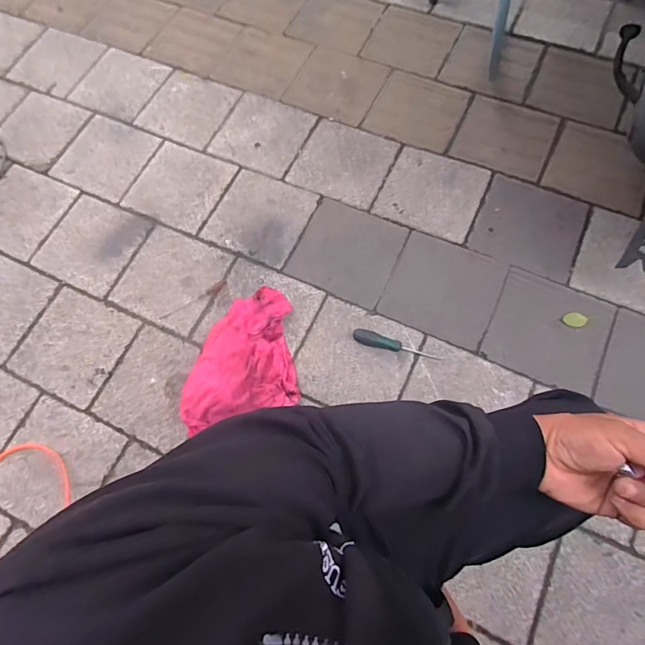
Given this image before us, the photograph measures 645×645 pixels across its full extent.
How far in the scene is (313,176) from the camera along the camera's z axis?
4.068ft

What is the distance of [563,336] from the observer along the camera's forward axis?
1.051m

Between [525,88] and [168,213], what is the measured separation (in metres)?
1.028

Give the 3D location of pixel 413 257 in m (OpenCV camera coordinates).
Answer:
(0.218, -0.158, 1.140)

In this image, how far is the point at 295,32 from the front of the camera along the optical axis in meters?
1.437

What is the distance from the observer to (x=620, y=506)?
1.403ft

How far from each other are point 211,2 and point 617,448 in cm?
166.5

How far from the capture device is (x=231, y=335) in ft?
3.413

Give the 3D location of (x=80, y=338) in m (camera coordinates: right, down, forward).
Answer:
(-0.579, 0.038, 1.085)

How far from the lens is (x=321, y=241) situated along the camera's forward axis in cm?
116.0

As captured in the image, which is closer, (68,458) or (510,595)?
(510,595)

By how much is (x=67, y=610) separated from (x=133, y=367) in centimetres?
99.4

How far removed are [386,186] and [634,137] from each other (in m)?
0.532

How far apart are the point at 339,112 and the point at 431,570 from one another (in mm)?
1179

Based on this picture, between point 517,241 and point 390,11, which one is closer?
point 517,241

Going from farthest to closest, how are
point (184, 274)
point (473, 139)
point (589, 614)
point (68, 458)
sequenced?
point (473, 139), point (184, 274), point (68, 458), point (589, 614)

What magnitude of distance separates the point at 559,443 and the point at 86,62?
1611 millimetres

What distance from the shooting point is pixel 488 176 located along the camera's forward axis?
121.6cm

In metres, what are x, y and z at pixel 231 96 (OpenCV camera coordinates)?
(-0.268, -0.657, 1.343)

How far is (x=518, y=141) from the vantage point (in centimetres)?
125.8

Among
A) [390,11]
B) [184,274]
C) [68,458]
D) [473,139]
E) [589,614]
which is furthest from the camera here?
[390,11]

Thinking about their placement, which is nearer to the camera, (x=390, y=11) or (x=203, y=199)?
(x=203, y=199)

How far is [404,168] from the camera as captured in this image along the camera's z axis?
123.5cm
